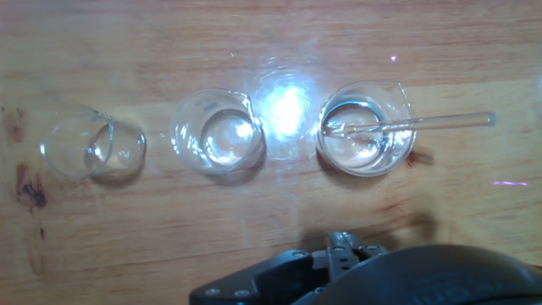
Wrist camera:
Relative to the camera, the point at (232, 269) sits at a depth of 450mm.
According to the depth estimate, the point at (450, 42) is 444mm from the camera.
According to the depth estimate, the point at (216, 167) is 454mm from the camera.
